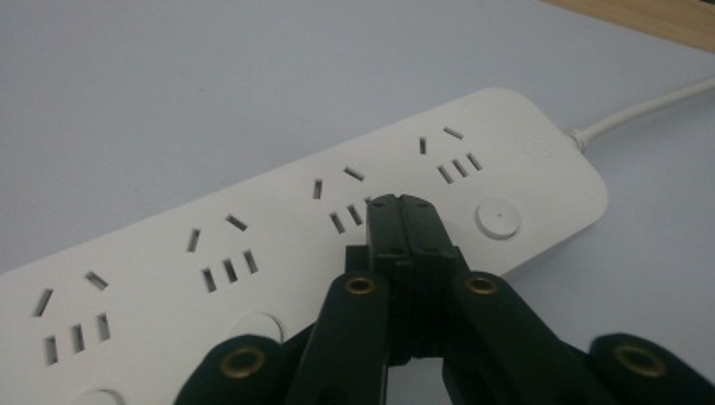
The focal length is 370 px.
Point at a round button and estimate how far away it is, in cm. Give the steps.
Pixel: (498, 215)
Edges: (481, 202), (512, 233)
Size in pixels = √((512 − 481)² + (233 − 202)²) = 44 px
True size ≈ 1.4 cm
Depth = focal length × true size / size in pixels = 370 × 1.4 / 44 = 11.8 cm
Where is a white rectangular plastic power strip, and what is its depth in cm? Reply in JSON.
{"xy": [216, 272], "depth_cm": 10.8}
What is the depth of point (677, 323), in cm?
14.0
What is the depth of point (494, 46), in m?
0.21
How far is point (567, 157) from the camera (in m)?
0.14
